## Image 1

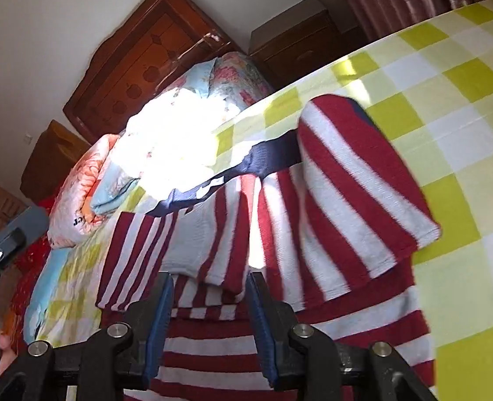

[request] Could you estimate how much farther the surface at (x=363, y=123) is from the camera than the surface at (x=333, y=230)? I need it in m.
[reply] My estimate is 0.030 m.
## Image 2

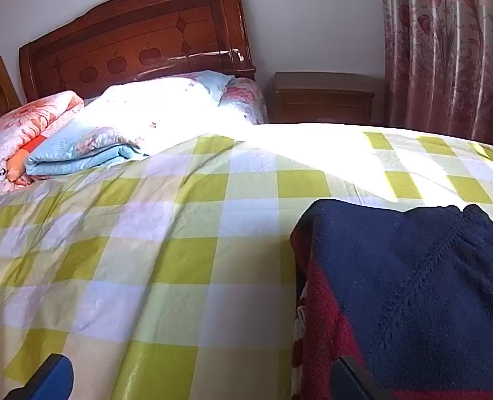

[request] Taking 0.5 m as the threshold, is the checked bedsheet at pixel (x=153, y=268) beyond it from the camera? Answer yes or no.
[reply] no
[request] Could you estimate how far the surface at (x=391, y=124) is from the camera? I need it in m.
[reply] About 1.461 m.
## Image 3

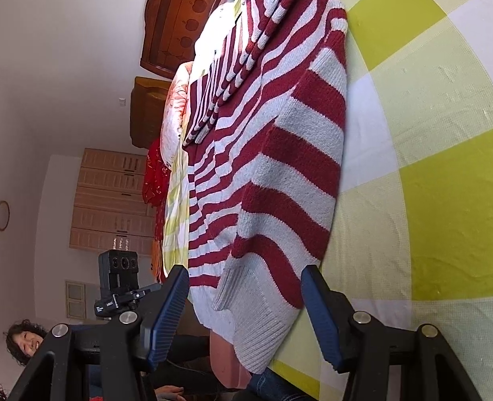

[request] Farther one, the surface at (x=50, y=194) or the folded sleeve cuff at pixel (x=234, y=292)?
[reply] The surface at (x=50, y=194) is more distant.
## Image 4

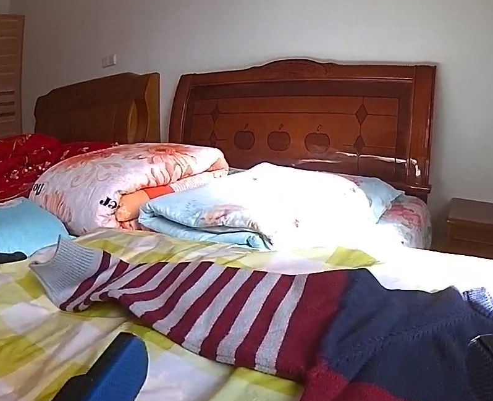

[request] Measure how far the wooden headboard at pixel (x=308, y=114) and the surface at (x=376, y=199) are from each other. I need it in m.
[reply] roughly 0.668 m
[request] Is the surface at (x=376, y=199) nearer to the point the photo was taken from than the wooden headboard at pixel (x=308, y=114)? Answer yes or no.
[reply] yes
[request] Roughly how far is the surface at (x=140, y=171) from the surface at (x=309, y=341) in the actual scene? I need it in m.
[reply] Looks like 1.015 m.
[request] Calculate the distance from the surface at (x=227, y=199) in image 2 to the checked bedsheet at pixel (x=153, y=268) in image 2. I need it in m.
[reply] About 0.112 m.
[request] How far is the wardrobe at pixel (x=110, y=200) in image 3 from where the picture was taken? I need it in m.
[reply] I'd say 3.808 m.
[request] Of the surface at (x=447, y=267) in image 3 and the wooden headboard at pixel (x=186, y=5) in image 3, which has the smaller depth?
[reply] I'd say the surface at (x=447, y=267) in image 3.
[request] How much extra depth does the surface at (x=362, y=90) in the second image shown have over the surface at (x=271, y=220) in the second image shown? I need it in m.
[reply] 1.026 m, approximately.
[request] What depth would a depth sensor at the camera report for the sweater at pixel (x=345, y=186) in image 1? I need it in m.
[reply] 0.184 m or so.
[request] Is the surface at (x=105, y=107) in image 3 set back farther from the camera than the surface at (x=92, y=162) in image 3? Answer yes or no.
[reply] no
